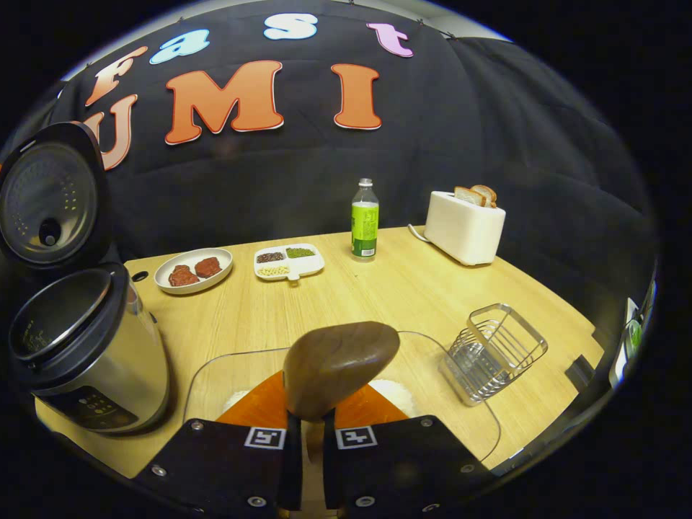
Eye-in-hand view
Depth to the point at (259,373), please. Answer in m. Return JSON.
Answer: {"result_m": 0.256}
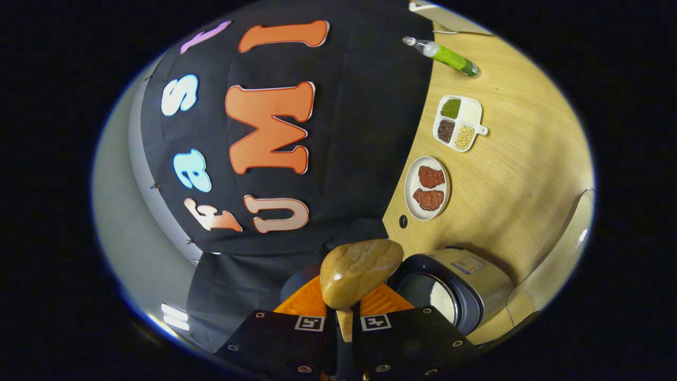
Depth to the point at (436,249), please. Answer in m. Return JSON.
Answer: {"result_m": 0.443}
